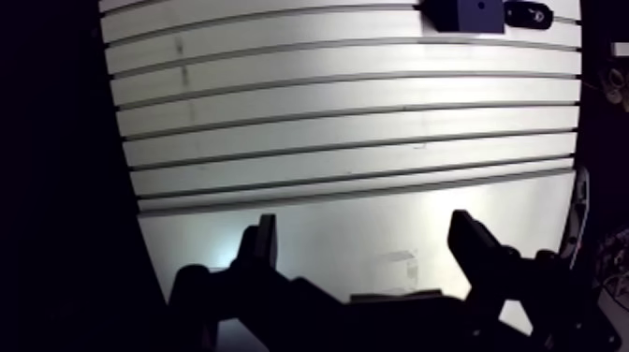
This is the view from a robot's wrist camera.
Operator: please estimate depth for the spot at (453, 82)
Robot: It's roughly 0.494 m from the lens.
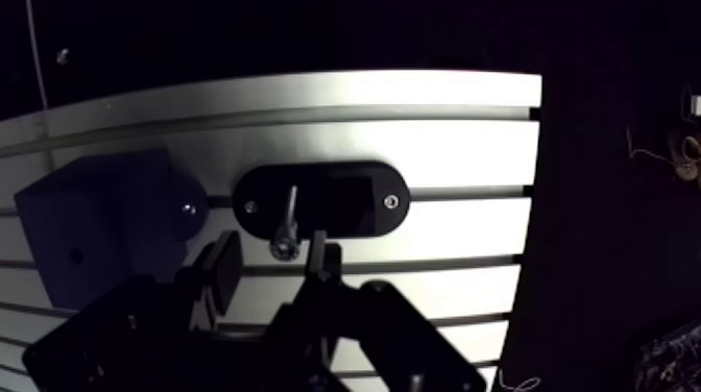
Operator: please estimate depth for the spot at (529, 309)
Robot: It's roughly 1.439 m from the lens.
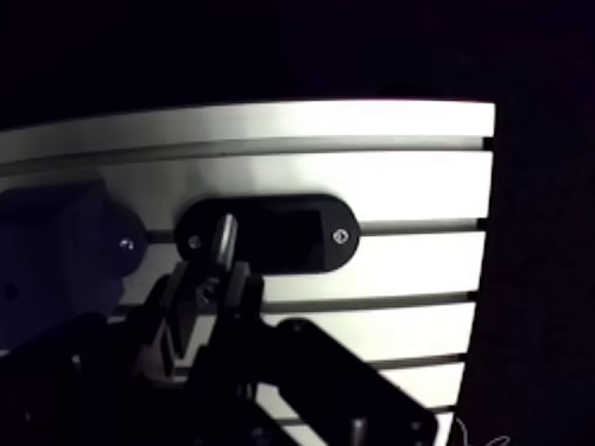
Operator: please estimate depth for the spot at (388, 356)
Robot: It's roughly 0.294 m from the lens.
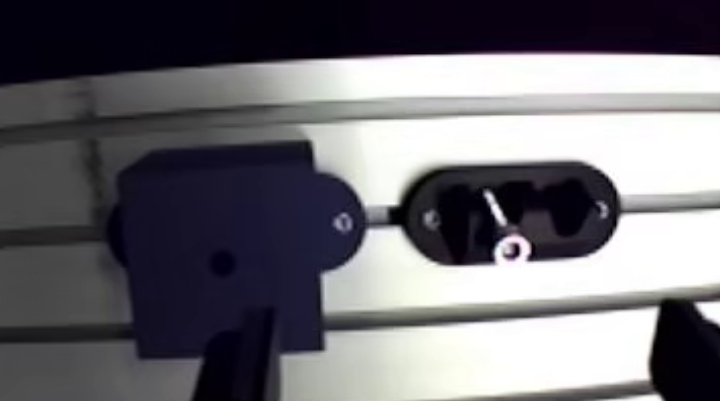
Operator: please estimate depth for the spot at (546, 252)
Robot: It's roughly 0.358 m from the lens.
